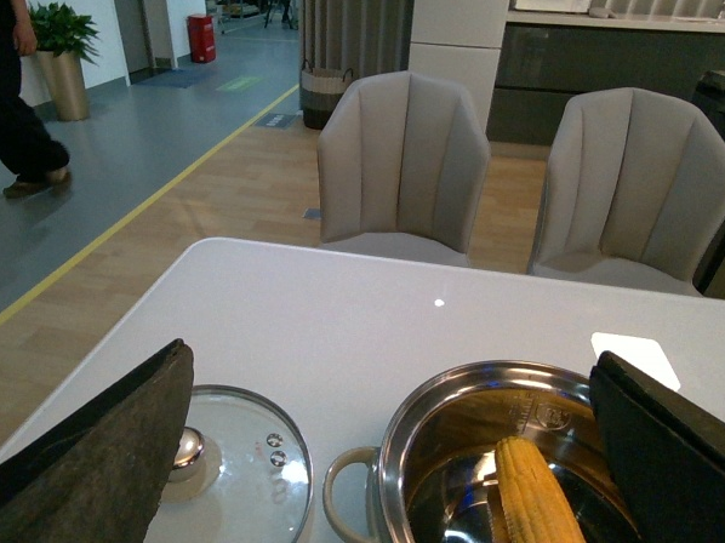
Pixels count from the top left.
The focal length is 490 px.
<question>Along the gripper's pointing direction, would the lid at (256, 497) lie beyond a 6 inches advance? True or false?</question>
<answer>True</answer>
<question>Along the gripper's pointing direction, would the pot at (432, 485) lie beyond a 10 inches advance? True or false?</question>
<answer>False</answer>
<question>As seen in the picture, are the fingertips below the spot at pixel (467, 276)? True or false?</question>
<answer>True</answer>
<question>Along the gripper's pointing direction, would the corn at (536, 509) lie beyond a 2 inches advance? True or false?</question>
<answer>True</answer>
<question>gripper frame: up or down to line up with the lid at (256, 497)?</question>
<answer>down</answer>
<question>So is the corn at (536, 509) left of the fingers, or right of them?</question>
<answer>right</answer>
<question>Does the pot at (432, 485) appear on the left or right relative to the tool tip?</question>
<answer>right</answer>
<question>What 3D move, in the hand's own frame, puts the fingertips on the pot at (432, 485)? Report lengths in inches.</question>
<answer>right: 2.4, down: 11.1 and forward: 6.6</answer>
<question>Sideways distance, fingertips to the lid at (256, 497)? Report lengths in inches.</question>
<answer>left: 3.6</answer>
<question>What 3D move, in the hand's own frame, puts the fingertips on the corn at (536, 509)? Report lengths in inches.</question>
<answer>right: 4.7, down: 9.3 and forward: 4.6</answer>
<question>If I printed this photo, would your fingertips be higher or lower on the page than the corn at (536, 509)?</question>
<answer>Higher</answer>
